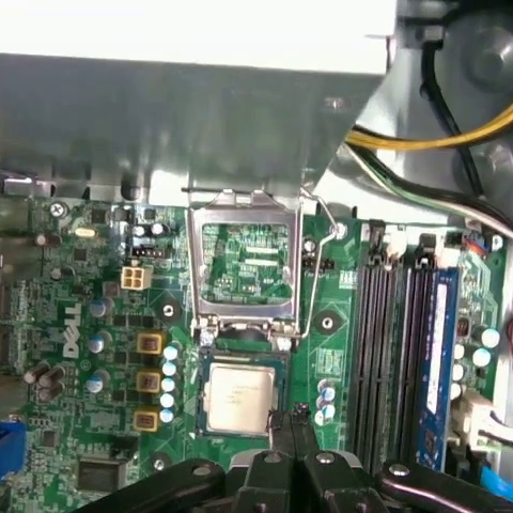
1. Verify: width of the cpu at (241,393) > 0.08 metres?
nope
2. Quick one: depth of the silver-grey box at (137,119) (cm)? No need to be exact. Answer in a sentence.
The estimated depth of the silver-grey box at (137,119) from the camera is 9 centimetres.
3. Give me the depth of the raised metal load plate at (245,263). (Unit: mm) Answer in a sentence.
The raised metal load plate at (245,263) appears at a camera distance of 199 millimetres.
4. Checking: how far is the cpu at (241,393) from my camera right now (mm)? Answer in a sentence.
The cpu at (241,393) is at a depth of 196 millimetres.
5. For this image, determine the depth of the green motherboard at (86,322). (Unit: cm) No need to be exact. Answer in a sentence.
The green motherboard at (86,322) has a depth from the camera of 20 centimetres.
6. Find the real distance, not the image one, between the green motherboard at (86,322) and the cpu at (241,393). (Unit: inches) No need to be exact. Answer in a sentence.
Measured in 3D, the distance from the green motherboard at (86,322) to the cpu at (241,393) is 3 inches.
